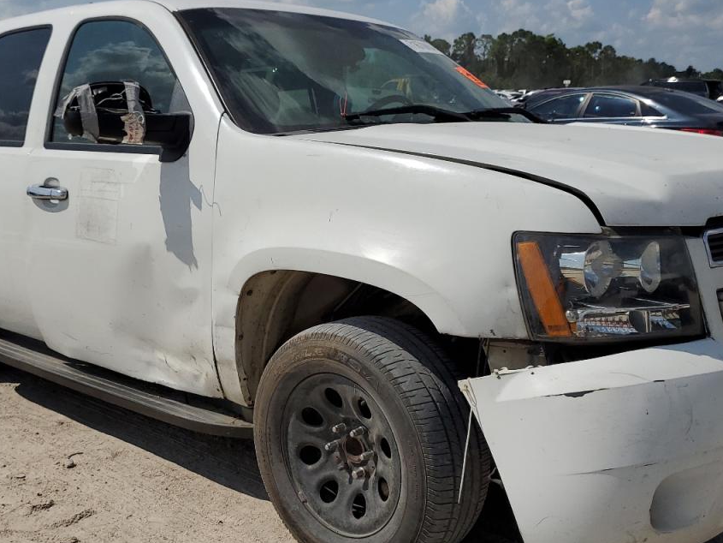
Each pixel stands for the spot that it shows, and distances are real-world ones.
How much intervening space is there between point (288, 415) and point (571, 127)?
62.3 inches

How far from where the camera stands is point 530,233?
2.34 metres

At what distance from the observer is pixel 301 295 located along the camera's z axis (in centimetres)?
314

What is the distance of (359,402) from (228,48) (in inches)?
57.8

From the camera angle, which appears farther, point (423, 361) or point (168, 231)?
point (168, 231)

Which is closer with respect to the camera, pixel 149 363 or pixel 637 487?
pixel 637 487

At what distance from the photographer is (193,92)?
10.7 ft

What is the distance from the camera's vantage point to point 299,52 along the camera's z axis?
11.5ft

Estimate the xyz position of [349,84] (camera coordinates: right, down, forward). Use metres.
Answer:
(-0.05, -0.72, 3.50)

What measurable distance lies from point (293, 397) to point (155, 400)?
82 cm

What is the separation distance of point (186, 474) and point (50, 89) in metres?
1.76

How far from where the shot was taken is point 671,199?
2374mm

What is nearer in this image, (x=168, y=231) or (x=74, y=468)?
(x=168, y=231)

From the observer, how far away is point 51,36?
13.3ft

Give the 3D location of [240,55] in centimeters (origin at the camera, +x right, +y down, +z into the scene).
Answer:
(-45, -81, 339)

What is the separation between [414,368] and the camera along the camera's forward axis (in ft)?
8.42

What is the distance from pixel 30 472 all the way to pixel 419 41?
2599 millimetres

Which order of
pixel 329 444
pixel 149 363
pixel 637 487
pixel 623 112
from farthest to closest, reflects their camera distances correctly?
pixel 623 112
pixel 149 363
pixel 329 444
pixel 637 487

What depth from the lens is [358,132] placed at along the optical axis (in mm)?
3103

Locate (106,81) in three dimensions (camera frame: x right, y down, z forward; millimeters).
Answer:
(-978, -726, 3482)

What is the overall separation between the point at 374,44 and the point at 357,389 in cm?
175

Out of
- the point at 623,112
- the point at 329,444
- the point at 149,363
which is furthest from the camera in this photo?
the point at 623,112

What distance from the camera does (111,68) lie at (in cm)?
369
